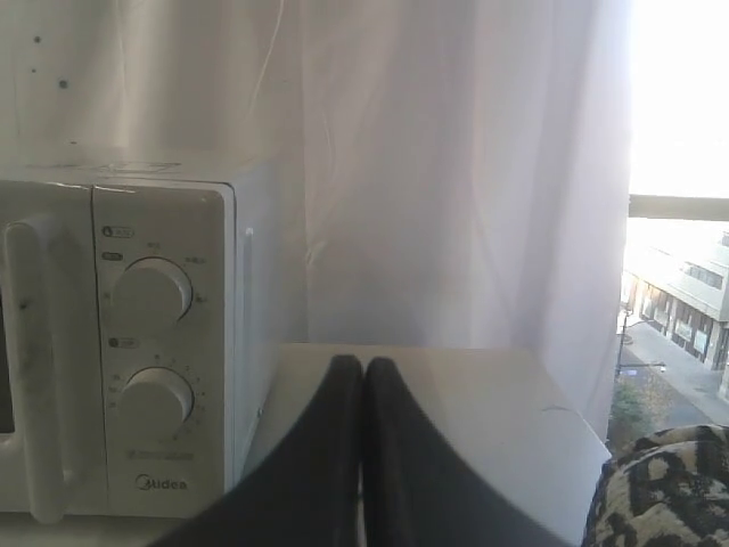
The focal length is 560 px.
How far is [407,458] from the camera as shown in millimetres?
78

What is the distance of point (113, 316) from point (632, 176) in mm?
591

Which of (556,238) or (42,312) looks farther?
(556,238)

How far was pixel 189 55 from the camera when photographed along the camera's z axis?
63.2 cm

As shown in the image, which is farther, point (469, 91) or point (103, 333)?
point (469, 91)

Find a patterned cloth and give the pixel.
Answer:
(666, 491)

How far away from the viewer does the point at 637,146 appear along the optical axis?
65.9 cm

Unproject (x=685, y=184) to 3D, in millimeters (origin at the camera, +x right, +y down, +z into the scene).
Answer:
(384, -77, 675)

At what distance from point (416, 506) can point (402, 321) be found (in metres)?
0.651

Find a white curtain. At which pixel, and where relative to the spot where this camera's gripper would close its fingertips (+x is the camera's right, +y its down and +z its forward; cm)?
(456, 171), offset (11.0, -12.3, 54.1)

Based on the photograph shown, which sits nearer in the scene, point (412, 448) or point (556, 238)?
point (412, 448)

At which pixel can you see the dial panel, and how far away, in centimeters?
[154, 343], 33.4 centimeters

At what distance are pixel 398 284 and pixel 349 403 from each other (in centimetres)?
60.8

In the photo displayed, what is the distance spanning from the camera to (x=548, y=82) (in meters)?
0.637

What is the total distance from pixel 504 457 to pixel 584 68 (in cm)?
42.9

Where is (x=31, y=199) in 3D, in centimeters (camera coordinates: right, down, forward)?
(-17.9, -2.6, 30.7)

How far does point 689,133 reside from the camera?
2.161 feet

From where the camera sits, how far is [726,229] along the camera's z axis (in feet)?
2.295

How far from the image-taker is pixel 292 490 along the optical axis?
6.9cm

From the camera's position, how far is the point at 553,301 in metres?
0.706
